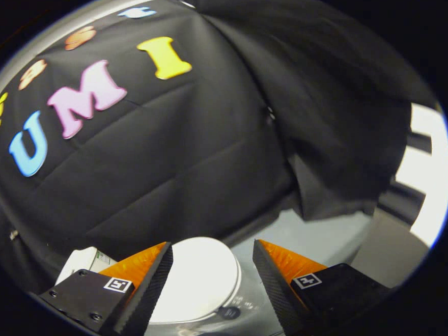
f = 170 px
Work out how far the pale grey floor at <320, 239> is from the camera's viewpoint. I need it in centimetres. Digits only.
64.5

How far into the scene is the black cloth wall at <167, 153>, counting from the camera? I need it in centimetres. Digits only.
70.0

How far away from the viewer does pixel <274, 210> sit? I need it in centimetres. Digits only.
98.4

how far behind pixel <144, 125>, depth-wise, is pixel <277, 222>? I need it in centimetres. Digits only.
25.4

Which one's further back, pixel <281, 144> or pixel <287, 82>?
pixel <281, 144>

I want to know how far pixel <144, 125> is from the black cloth wall at <167, 153>. I need it in centimetres. Digits only.
17.9

What's the distance from my viewpoint to pixel <246, 175>? I need it in centimetres. Digits only.
85.1

Could you check if pixel <188, 95> is closer to the camera than 140 centimetres?
yes

